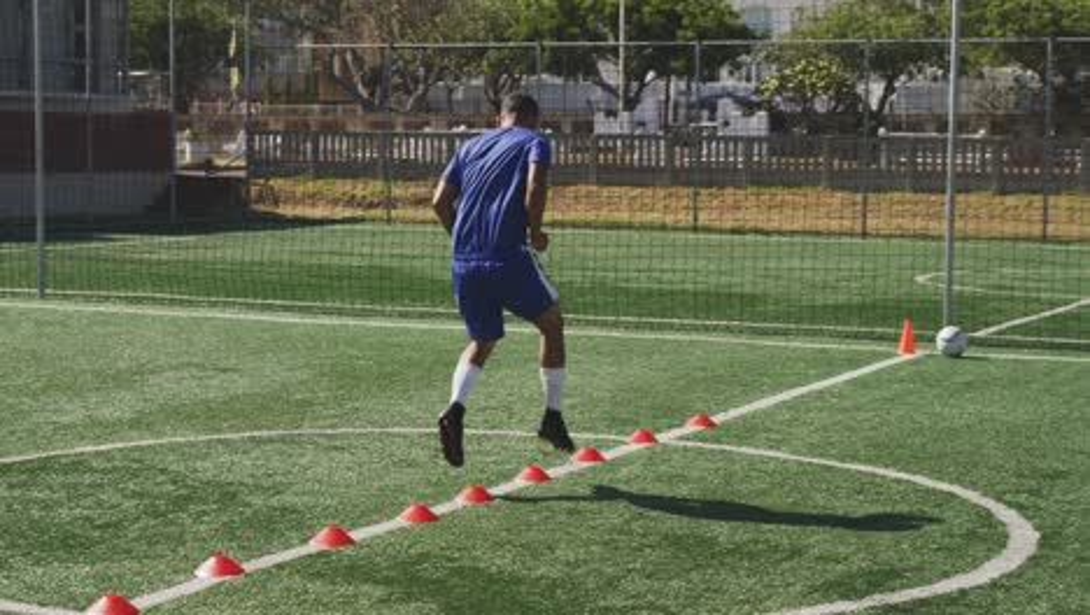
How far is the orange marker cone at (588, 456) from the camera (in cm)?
1140.6
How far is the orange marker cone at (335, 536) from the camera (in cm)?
905.5
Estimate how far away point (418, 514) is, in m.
9.57
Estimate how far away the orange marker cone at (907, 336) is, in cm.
1676.6
